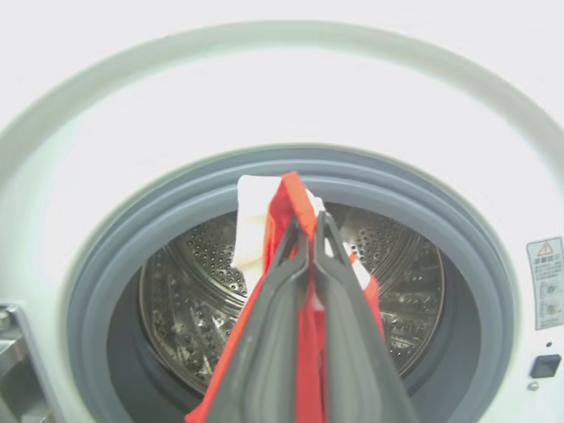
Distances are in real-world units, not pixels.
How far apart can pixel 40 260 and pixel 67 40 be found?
140 millimetres

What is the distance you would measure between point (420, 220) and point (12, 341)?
28.1cm

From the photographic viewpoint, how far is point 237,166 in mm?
170

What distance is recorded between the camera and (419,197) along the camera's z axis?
0.17 m

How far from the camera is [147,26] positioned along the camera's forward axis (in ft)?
0.45

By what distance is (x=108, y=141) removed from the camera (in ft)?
0.56

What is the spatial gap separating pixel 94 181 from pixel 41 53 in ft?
0.23

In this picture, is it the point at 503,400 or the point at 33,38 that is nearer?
the point at 33,38

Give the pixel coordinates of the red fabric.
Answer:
(289,202)

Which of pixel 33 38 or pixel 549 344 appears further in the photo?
pixel 549 344

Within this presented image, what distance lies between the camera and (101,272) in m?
0.20

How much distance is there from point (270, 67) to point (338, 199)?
0.08 meters

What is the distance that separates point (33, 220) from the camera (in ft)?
0.63

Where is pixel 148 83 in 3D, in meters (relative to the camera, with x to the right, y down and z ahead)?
(-0.070, -0.068, 0.158)

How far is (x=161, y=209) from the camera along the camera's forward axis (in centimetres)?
18.4

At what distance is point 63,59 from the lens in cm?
14.4

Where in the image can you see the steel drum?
[201,282]

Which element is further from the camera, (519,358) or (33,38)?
(519,358)

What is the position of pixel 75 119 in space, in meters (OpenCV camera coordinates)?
(-0.112, -0.050, 0.166)
